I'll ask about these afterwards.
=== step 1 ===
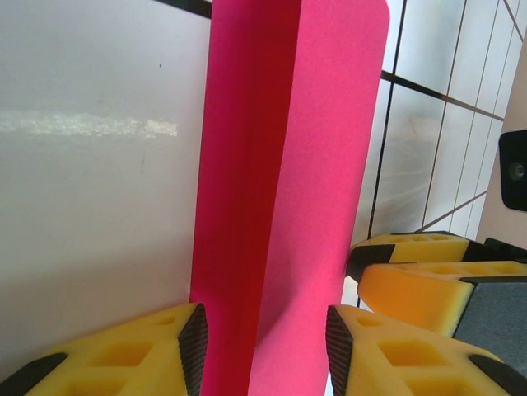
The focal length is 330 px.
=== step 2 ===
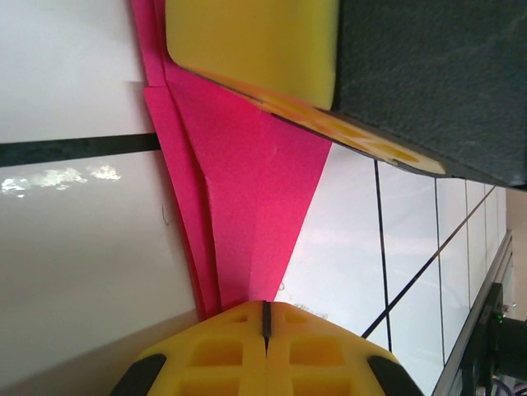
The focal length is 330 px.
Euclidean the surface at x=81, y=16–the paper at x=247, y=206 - 5.8 cm
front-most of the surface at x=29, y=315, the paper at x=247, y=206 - the surface at x=29, y=315
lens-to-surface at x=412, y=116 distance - 4.8 cm
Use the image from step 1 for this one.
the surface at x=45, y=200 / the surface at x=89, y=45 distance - 3.1 cm
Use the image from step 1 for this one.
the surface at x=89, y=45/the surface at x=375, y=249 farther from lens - the surface at x=375, y=249
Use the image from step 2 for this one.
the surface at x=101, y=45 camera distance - 6.6 cm
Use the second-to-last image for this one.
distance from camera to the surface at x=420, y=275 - 12.3 cm
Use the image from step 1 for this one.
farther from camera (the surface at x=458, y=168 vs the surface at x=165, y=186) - the surface at x=458, y=168
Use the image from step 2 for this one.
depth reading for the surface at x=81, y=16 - 6.4 cm
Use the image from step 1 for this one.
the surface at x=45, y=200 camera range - 6.3 cm
